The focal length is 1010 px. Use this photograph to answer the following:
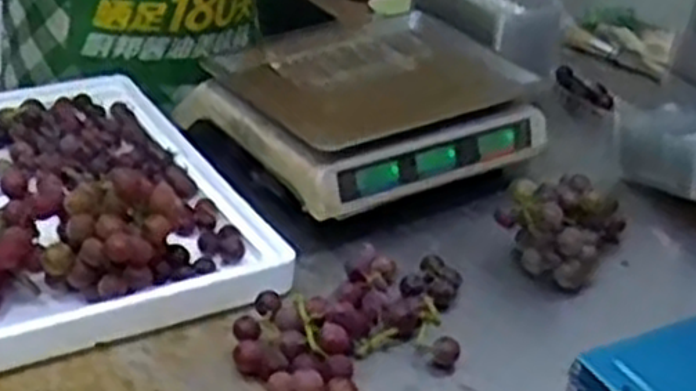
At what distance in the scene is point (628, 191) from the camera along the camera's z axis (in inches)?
47.13

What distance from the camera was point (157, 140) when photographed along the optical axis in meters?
1.172

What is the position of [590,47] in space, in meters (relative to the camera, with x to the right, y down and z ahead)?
(0.359, -0.219, 1.526)

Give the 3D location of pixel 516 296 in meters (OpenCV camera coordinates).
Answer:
(0.172, 0.103, 1.033)

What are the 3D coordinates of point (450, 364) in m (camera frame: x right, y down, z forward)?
(0.093, 0.154, 0.921)

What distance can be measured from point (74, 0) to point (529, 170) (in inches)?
23.69

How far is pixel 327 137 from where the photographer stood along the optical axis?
108.9 cm

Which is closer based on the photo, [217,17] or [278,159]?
[278,159]

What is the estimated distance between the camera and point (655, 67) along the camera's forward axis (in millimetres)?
1471

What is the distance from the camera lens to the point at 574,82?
1420 mm

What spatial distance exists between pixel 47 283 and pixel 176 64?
489mm

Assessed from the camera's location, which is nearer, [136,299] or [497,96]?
[136,299]

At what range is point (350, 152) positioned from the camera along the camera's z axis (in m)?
1.055

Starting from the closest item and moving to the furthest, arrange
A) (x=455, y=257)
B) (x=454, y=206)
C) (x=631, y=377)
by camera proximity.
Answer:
(x=631, y=377) < (x=455, y=257) < (x=454, y=206)

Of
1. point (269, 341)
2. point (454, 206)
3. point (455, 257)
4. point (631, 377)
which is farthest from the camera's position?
point (454, 206)

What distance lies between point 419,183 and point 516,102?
0.171 meters

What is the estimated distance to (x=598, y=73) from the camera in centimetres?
145.1

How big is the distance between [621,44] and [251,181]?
0.660 meters

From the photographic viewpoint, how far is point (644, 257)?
111.0cm

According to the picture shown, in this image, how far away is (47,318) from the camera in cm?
87.1

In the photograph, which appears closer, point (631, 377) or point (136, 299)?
point (631, 377)

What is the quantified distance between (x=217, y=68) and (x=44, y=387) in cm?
45.9

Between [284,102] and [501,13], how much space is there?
1.222 ft
